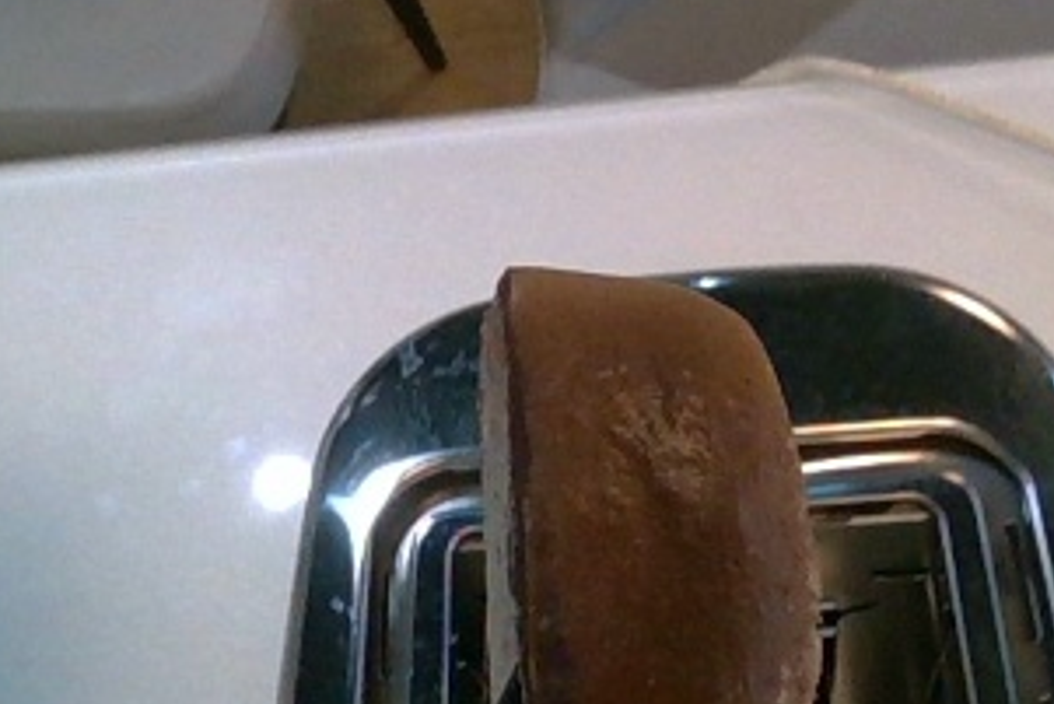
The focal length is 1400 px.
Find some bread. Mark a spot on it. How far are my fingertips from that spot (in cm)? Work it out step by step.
Where the fingertips would meet: at (624, 673), depth ≈ 10.0 cm
Bread: at (663, 586), depth ≈ 8.2 cm
Forward = object depth − fingertip depth = 8.2 − 10.0 = -1.8 cm
Right of the fingertips ≈ 0.1 cm
Down from the fingertips ≈ -0.9 cm
Total distance = √(forward² + right² + down²) = √((-1.8)² + 0.1² + (-0.9)²) = 2.0 cm
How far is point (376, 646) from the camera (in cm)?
25.2
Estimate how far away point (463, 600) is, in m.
0.256
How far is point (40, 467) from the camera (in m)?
0.519
